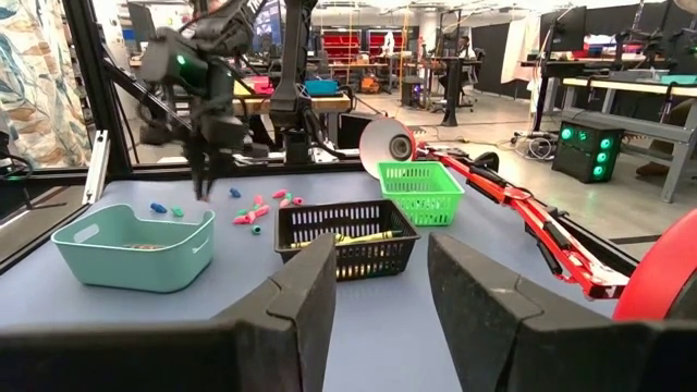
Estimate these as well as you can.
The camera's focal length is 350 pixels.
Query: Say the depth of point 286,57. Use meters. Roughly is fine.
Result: About 0.68 m from the camera.
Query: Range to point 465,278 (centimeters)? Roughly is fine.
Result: It's roughly 8 cm from the lens.
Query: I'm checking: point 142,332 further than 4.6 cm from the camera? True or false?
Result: False.
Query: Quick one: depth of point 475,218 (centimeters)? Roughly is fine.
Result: The depth is 54 cm.
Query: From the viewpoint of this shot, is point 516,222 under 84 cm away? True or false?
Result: True.
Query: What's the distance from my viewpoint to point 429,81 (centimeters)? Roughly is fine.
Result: Roughly 439 cm.
